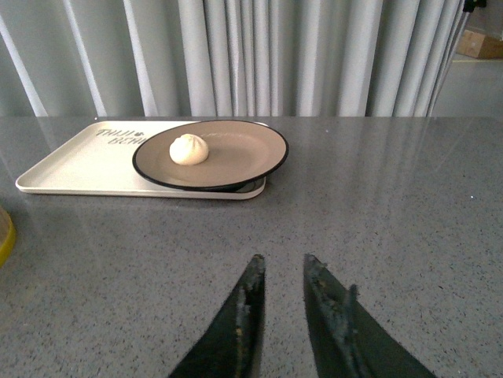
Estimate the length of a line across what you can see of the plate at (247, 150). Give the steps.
True size ≈ 21.5 cm
Edge pixels: (133, 155), (286, 155)
Apparent size = 286 − 133 = 153 px
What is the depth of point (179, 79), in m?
0.70
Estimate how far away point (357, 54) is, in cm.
63.7
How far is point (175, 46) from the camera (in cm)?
65.9
